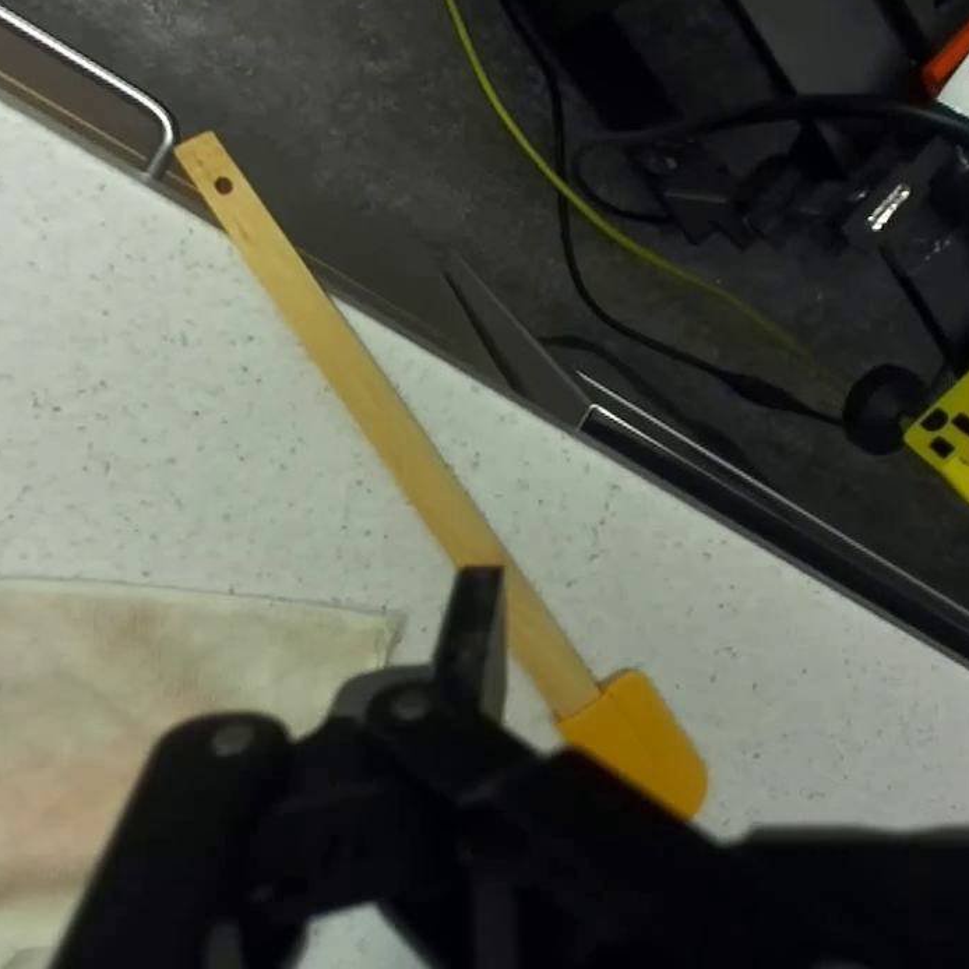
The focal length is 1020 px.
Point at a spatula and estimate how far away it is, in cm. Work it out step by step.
Location: (420, 469)
Edges: (208, 210), (690, 814)
Size in pixels = sqrt((690 - 208)^2 + (814 - 210)^2) = 773 px
Real size ≈ 26.3 cm
Depth = focal length * real size / size in pixels = 1020 * 26.3 / 773 = 34.7 cm
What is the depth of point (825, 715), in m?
0.387
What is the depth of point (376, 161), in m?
1.063
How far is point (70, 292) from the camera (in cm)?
29.6
